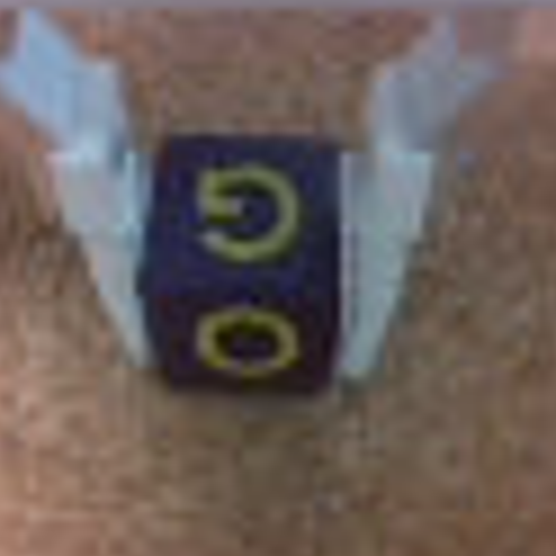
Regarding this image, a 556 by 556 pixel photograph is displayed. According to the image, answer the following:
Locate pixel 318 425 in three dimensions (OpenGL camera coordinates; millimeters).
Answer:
(8, -30, -189)

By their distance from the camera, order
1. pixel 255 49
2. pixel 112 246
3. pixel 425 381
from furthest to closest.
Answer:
1. pixel 255 49
2. pixel 425 381
3. pixel 112 246

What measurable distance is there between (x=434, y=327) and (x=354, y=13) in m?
0.097

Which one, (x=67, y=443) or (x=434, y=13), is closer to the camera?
(x=67, y=443)

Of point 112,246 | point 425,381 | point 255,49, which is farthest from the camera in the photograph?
point 255,49

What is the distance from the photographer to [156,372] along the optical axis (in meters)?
0.188

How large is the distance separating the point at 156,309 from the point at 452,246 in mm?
73

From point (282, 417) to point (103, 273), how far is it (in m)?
0.046

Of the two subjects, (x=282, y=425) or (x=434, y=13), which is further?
(x=434, y=13)

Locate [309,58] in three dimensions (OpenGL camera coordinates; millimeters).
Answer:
(8, 56, -244)

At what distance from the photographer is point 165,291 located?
173 mm

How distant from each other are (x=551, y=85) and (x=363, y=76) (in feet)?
0.155

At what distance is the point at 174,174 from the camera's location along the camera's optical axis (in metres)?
0.183

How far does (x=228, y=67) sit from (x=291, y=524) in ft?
0.394

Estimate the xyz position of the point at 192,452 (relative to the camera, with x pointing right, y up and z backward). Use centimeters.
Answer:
(-1.7, -3.5, -18.5)

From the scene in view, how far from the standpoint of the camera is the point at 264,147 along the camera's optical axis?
0.186m

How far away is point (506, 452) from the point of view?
0.187 m

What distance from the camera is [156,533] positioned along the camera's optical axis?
0.576 ft

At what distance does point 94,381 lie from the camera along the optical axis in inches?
7.59

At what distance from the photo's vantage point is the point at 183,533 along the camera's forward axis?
0.577ft

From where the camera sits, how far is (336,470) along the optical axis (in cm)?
18.3

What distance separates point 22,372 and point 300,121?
91 millimetres

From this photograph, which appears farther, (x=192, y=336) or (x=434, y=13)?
(x=434, y=13)
